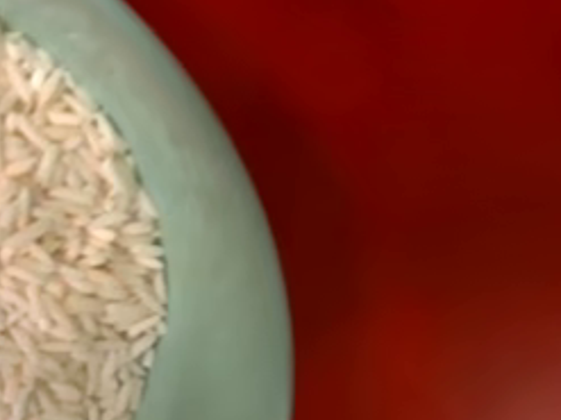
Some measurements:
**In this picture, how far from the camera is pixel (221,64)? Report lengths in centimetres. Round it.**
13

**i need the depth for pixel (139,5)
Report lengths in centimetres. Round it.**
12

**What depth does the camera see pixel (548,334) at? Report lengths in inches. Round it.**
6

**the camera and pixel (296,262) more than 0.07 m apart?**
yes

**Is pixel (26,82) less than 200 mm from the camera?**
yes

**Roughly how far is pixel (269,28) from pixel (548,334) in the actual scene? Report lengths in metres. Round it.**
0.09

